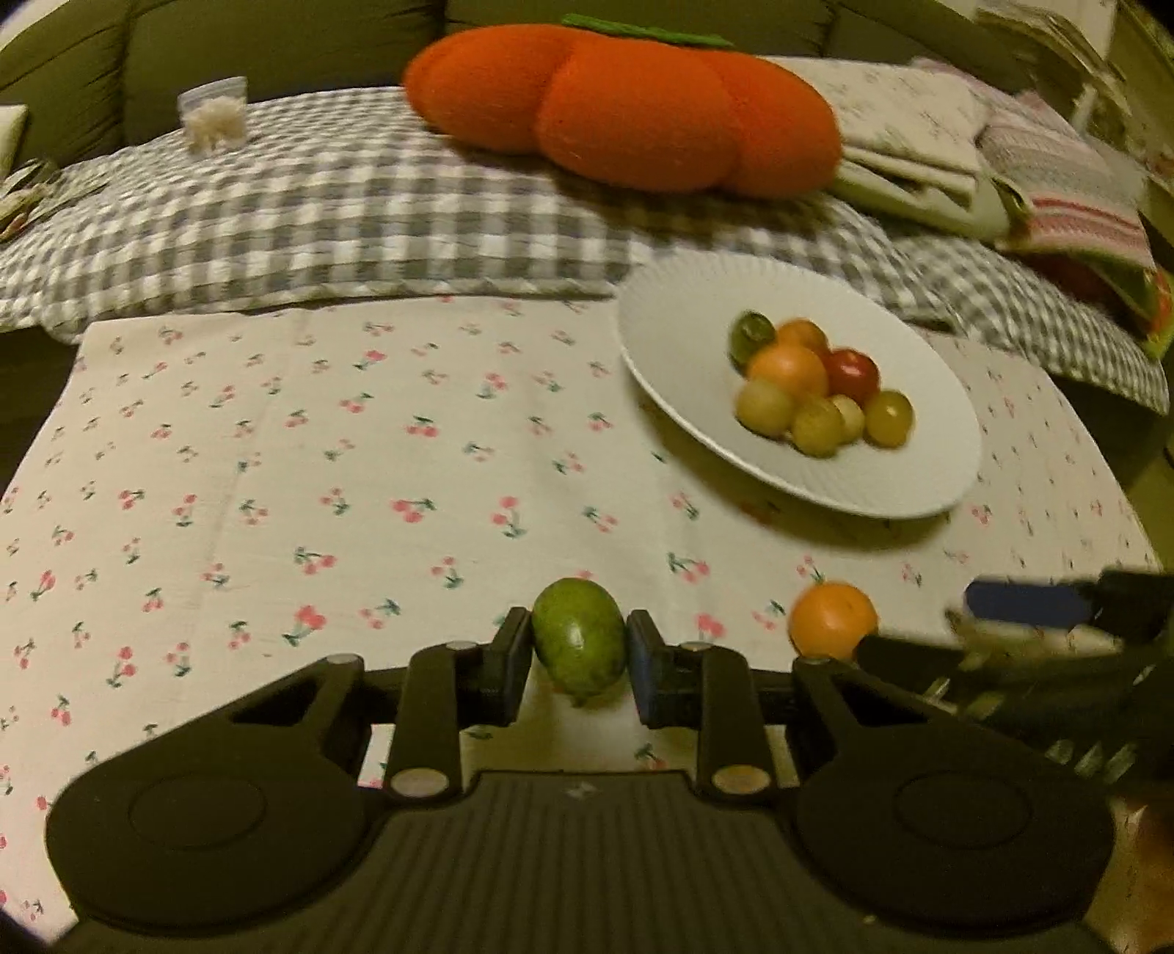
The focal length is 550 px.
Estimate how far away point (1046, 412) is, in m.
0.33
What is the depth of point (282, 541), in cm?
20.2
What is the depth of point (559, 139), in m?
0.28
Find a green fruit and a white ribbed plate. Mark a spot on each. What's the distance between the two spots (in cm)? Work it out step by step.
Green fruit: pixel (580, 647), depth: about 14.1 cm
White ribbed plate: pixel (679, 306), depth: about 29.5 cm
Gap across the image: about 15.8 cm
Depth gap = 29.5 - 14.1 = 15.4 cm
Total distance = sqrt(gap across the image^2 + depth gap^2) = sqrt(15.8^2 + 15.4^2) = 22.1 cm
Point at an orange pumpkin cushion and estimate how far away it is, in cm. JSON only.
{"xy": [633, 114], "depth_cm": 26.6}
